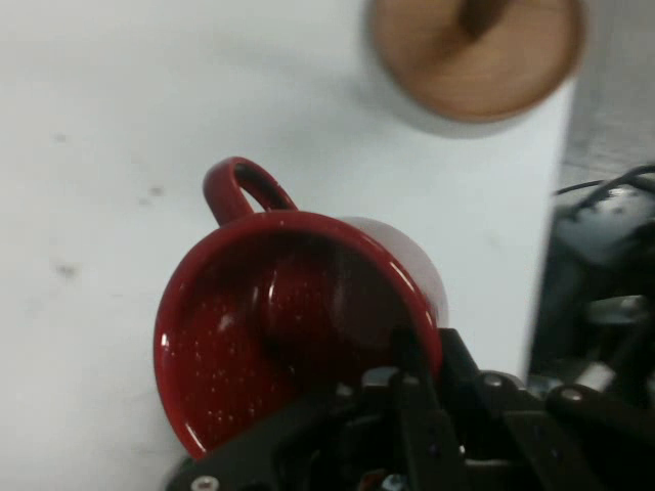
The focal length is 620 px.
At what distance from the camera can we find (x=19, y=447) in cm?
43.9

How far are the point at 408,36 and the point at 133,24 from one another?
0.665ft

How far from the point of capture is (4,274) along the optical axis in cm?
44.9

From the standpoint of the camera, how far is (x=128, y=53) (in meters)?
0.460

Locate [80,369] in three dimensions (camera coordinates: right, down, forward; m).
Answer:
(-0.175, 0.089, 0.441)

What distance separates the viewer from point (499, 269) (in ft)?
1.436

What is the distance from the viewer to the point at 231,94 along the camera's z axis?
1.492 ft

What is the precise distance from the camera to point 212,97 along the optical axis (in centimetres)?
45.5

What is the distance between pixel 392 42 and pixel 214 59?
0.429 ft

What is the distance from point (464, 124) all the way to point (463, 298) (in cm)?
12.6

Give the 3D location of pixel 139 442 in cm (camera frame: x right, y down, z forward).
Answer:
(-13.1, 13.8, 43.6)

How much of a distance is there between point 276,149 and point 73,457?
260mm

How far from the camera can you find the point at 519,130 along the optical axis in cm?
44.8

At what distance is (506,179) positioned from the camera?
444 millimetres

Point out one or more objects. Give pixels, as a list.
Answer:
- red mug (275, 326)
